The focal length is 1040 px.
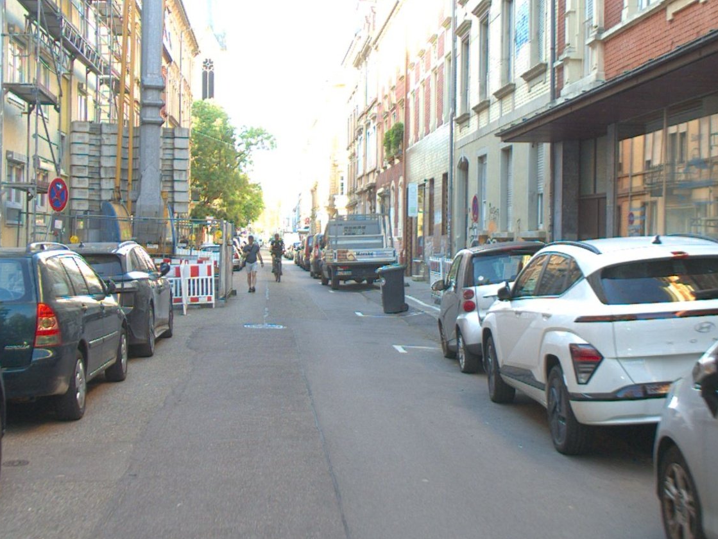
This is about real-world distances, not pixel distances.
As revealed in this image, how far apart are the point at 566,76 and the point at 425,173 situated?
19.6 metres

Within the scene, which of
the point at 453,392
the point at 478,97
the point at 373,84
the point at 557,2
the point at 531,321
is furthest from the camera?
the point at 373,84

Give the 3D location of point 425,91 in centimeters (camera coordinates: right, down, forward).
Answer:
(267, -681, 4156)

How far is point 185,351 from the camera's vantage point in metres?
14.4

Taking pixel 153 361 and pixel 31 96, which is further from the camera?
pixel 31 96

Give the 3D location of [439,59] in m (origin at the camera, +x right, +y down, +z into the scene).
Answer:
(2.90, -7.27, 37.45)

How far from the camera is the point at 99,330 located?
991 centimetres

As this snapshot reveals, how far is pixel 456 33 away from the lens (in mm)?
33438

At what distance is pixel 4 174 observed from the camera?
71.8ft

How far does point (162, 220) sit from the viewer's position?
1039 inches

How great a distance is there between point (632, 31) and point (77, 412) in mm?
11959

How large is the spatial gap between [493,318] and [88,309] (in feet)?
13.8

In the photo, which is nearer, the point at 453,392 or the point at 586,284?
the point at 586,284

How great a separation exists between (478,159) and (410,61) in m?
16.5

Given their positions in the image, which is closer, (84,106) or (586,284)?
(586,284)

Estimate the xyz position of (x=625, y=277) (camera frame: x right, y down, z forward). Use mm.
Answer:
(1991, 54, 7786)

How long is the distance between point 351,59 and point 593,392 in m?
70.2

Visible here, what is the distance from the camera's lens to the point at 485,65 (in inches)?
1167

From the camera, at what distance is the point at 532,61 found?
2379 centimetres

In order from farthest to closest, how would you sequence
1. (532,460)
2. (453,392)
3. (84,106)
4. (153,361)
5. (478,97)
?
1. (84,106)
2. (478,97)
3. (153,361)
4. (453,392)
5. (532,460)

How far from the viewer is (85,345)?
375 inches

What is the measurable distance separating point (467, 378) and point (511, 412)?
235 centimetres

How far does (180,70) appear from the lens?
66.3 metres
